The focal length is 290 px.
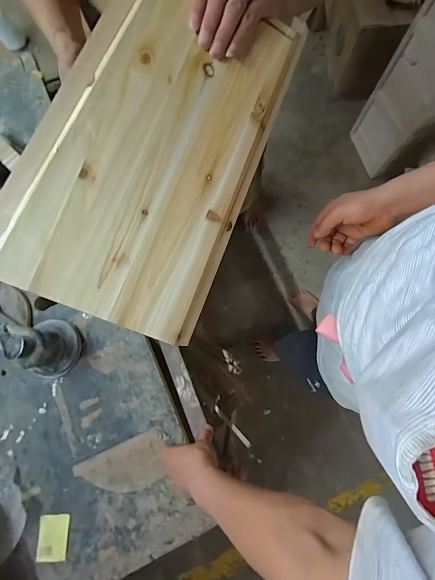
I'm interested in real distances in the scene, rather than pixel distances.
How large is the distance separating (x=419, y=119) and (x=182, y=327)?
4.104 feet

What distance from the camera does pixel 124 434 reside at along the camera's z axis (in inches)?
25.06

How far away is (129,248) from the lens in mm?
362

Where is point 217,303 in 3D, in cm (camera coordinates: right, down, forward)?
(1.0, 6.1, 143.7)

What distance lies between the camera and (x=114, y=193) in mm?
347

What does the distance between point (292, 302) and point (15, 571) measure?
46.48 inches

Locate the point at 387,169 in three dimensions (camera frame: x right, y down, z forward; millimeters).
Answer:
(818, -581, 1304)

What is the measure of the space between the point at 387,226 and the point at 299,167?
1316mm

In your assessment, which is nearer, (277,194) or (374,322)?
(374,322)

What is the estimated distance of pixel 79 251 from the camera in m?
0.350

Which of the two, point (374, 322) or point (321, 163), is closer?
point (374, 322)

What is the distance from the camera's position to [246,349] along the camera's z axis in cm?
140.2

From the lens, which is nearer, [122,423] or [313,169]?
[122,423]

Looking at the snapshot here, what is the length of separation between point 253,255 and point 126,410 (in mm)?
1037

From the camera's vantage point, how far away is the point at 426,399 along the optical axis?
7.15 inches

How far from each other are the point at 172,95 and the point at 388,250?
1.023 ft

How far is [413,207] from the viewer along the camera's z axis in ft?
1.327

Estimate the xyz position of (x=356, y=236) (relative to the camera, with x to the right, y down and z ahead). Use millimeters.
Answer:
(249, -97, 497)

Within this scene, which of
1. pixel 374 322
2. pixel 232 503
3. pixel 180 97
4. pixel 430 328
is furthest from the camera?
pixel 232 503

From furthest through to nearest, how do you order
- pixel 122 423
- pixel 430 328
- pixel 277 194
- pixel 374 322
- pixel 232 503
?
pixel 277 194, pixel 122 423, pixel 232 503, pixel 374 322, pixel 430 328

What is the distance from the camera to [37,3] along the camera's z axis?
47.7 cm

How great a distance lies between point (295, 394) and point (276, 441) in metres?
0.219

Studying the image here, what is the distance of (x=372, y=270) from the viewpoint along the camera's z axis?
331mm
